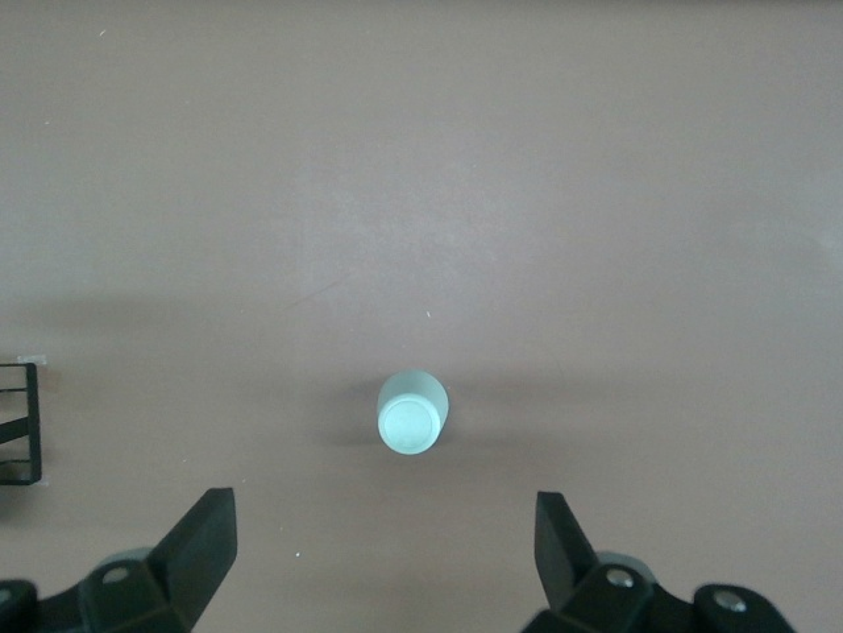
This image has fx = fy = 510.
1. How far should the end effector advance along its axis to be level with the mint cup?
Approx. 11.4 in
